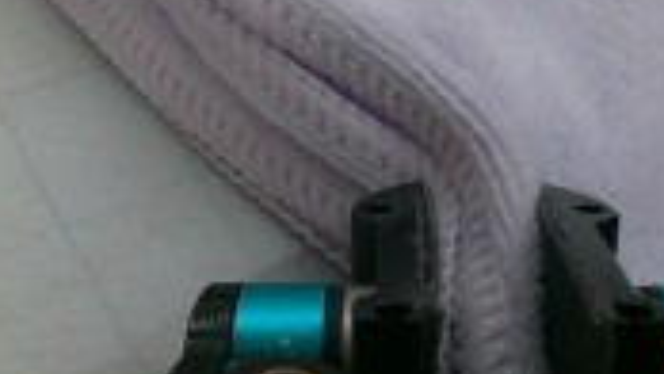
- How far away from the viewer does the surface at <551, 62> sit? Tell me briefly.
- The range from the camera to the surface at <551, 62> is 13.9 cm.
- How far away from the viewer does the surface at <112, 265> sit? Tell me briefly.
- The range from the camera to the surface at <112, 265> is 11.1 cm.
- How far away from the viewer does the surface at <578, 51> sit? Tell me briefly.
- The range from the camera to the surface at <578, 51> is 14.6 cm.
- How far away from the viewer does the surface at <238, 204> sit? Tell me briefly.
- The range from the camera to the surface at <238, 204> is 10.2 cm.
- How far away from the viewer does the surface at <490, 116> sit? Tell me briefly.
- The range from the camera to the surface at <490, 116> is 9.9 cm.
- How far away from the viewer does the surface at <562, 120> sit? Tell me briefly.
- The range from the camera to the surface at <562, 120> is 12.9 cm.
